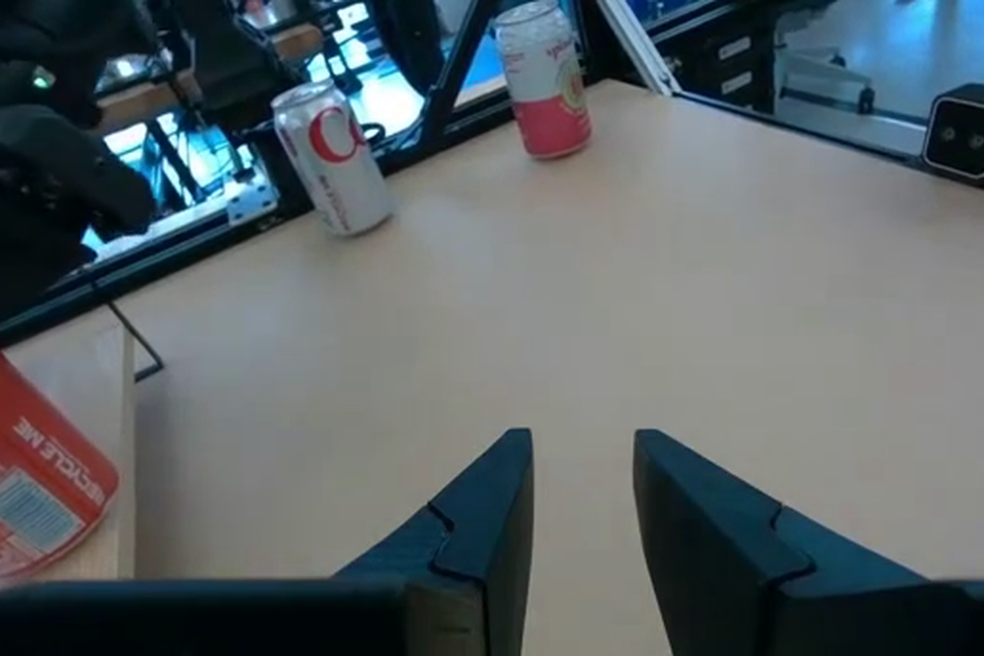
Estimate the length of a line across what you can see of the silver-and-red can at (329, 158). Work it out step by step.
Real size ≈ 6.4 cm
Endpoints: (299, 174), (367, 140)
Size in pixels = √((367 − 299)² + (174 − 140)²) = 76 px
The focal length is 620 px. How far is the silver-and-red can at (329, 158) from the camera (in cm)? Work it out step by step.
Distance = focal length × real size / size in pixels = 620 × 6.4 / 76 = 52.2 cm
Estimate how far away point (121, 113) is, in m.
1.335
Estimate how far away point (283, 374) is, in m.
0.434
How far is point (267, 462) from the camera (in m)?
0.369
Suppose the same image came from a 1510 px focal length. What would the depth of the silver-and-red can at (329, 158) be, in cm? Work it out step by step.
Distance = focal length × real size / size in pixels = 1510 × 6.4 / 76 = 127.2 cm
